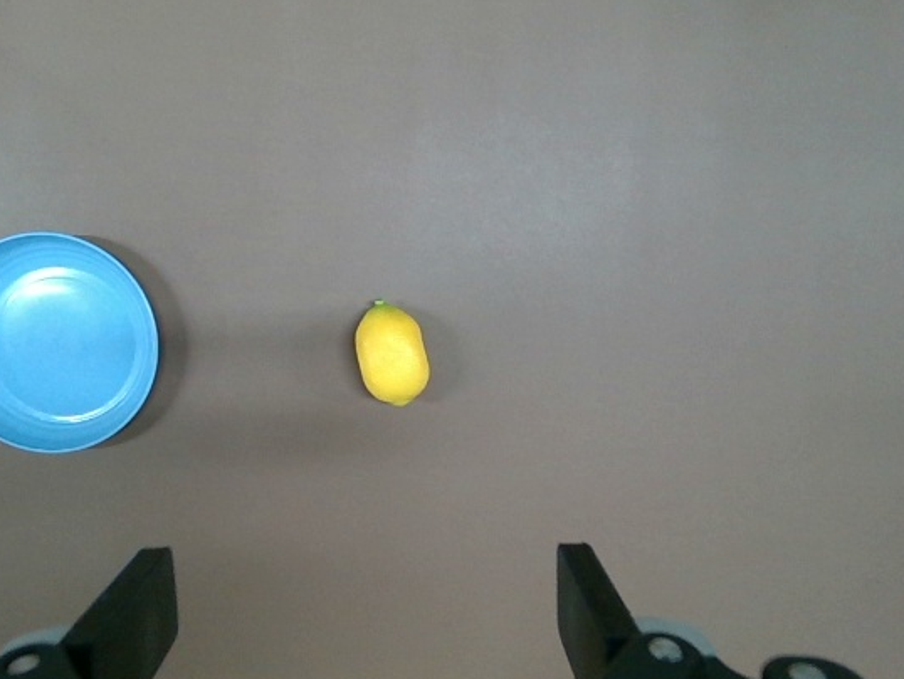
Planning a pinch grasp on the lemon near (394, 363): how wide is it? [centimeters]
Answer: roughly 5.6cm
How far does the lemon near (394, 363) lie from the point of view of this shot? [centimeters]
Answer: It's roughly 54.6cm from the lens.
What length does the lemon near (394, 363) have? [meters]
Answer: Around 0.094m long.
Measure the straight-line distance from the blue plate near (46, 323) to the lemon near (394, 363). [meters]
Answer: Somewhere around 0.326m.
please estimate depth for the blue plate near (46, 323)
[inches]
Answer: Depth: 23.3in.
